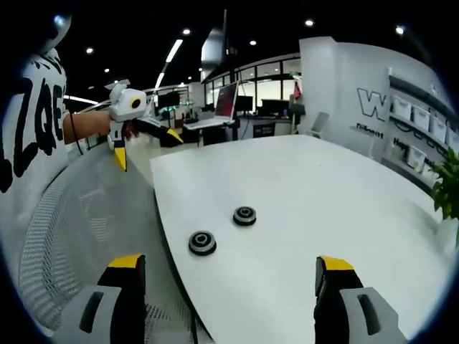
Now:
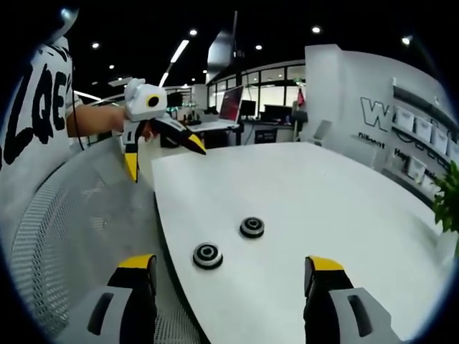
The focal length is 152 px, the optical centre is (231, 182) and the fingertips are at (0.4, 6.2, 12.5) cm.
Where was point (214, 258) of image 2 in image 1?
[208, 244]
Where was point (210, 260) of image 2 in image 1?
[204, 246]
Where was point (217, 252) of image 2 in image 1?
[211, 239]
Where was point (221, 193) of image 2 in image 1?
[215, 186]
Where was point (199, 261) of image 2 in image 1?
[194, 248]
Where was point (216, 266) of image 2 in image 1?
[210, 252]
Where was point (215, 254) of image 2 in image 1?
[209, 241]
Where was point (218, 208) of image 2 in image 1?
[212, 200]
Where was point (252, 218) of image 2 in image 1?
[244, 207]
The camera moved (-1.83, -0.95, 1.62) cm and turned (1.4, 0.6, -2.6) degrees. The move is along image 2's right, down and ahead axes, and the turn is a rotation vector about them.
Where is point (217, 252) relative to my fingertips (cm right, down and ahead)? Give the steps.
In image 1: (211, 239)
Lens distortion: too large to triangulate
Depth by eye ≈ 20.6 cm
Right of the camera ≈ -2.0 cm
Down from the camera ≈ 10.4 cm
From the fingertips = (right, down, depth) − fingertips = (-2.0, 10.4, 20.6) − (0.4, 6.2, 12.5) = (-2.4, 4.2, 8.1) cm
Would closing now pinch that exact spot? no
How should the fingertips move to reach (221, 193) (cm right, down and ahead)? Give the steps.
In image 1: (215, 186)
Lens distortion: small
With the camera's turn undone = (215, 186) rotated by (-1.4, -0.6, 2.6) degrees = (213, 189)
Parallax in x = 213 − 221 = -8 px, too small to triangulate
Depth by eye ≈ 37.5 cm
Right of the camera ≈ -2.5 cm
Down from the camera ≈ 2.9 cm
From the fingertips = (right, down, depth) − fingertips = (-2.5, 2.9, 37.5) − (0.4, 6.2, 12.5) = (-2.9, -3.3, 25.0) cm
Would closing now pinch that exact spot? no
